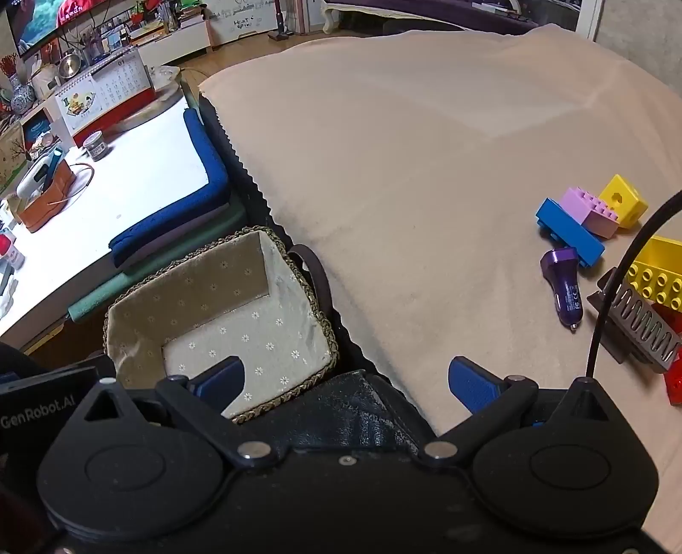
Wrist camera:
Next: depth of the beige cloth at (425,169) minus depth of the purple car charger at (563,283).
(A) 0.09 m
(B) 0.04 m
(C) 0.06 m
(A) 0.09 m
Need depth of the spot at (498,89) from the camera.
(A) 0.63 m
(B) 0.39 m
(B) 0.39 m
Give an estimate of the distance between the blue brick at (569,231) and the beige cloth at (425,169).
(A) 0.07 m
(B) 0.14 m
(B) 0.14 m
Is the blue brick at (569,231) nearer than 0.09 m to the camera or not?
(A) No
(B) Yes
(A) No
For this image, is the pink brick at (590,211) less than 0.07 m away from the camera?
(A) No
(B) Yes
(A) No
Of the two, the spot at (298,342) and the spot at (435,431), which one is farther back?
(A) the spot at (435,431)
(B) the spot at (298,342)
(B) the spot at (298,342)
